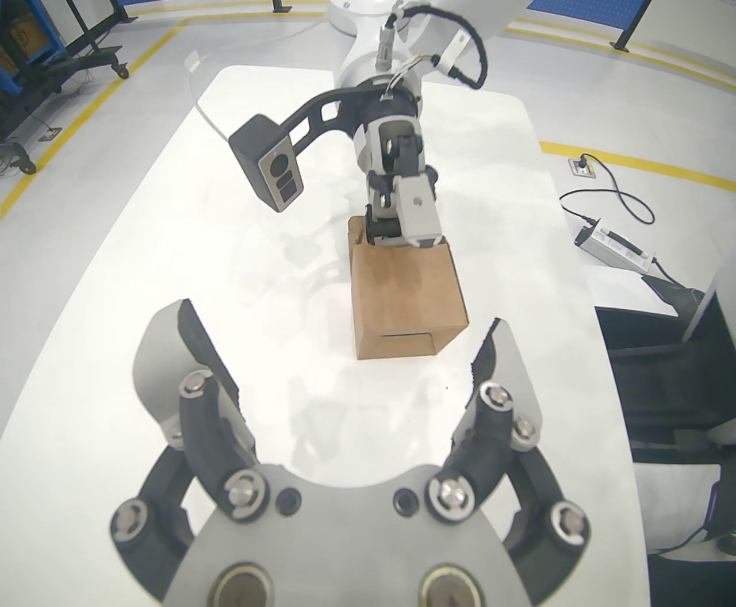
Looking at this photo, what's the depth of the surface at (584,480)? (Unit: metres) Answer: 0.228 metres.
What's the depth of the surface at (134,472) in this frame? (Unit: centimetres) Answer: 21.8 centimetres.
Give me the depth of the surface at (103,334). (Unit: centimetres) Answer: 27.3 centimetres.
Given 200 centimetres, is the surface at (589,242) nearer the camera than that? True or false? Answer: True.
